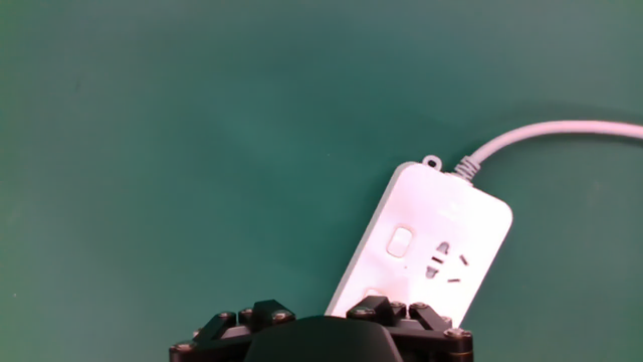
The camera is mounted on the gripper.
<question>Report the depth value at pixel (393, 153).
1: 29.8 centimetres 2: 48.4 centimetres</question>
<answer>1</answer>
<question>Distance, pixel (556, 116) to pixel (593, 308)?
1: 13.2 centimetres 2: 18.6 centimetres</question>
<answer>1</answer>
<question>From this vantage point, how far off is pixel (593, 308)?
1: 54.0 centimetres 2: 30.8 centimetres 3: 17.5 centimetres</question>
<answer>2</answer>
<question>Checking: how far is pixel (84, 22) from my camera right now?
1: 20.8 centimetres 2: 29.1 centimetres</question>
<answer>2</answer>
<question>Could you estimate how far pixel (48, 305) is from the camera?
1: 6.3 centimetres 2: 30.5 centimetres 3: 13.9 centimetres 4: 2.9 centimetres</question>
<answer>2</answer>
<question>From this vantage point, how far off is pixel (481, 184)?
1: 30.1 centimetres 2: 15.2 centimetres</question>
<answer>1</answer>
